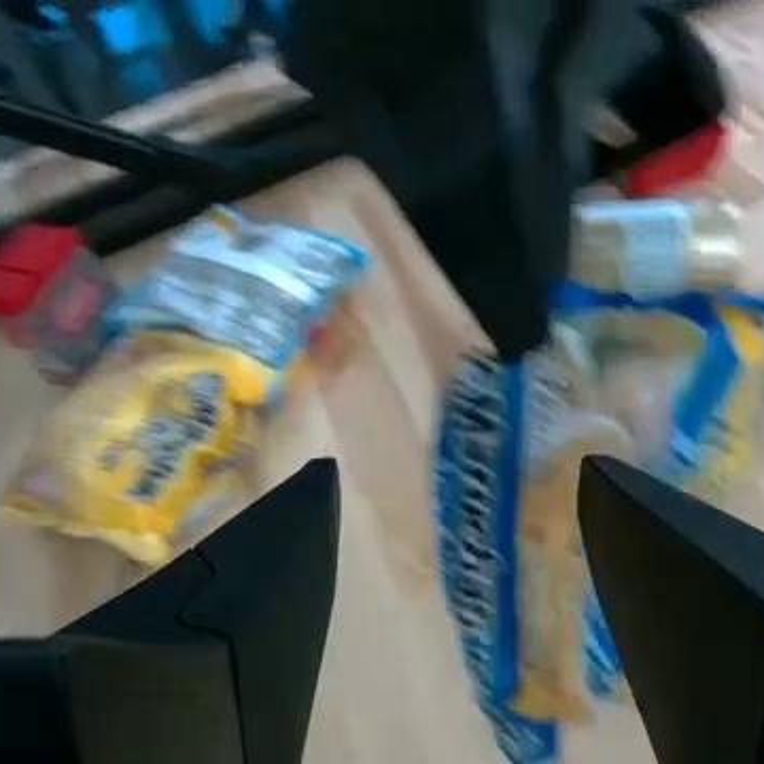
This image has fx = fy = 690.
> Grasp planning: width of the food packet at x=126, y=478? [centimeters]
10.2 cm
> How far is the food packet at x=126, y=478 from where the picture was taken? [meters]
0.340 m
